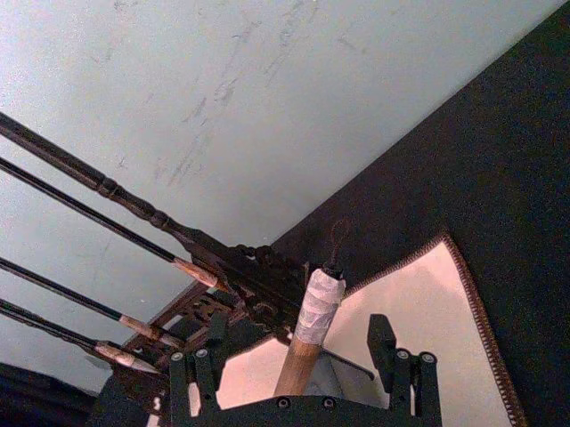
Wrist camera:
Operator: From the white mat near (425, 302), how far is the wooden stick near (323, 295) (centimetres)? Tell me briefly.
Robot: 12.2 cm
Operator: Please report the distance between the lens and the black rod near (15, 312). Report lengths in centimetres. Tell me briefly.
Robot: 35.2 cm or so.
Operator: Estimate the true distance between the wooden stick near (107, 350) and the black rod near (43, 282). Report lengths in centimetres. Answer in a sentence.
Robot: I get 12.1 cm.
